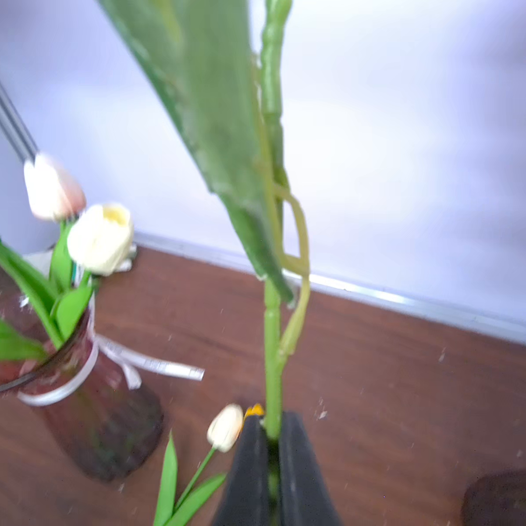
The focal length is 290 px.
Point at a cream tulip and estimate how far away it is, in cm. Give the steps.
Position in the image: (101, 231)
Opposite edges: (81, 266), (125, 208)
Apparent size = √((125 - 81)² + (266 - 208)²) = 73 px
Physical size ≈ 4.8 cm
Depth = focal length × physical size / apparent size = 290 × 4.8 / 73 = 19.1 cm
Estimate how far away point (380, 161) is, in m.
0.37
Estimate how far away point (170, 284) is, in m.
0.61
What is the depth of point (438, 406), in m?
0.41
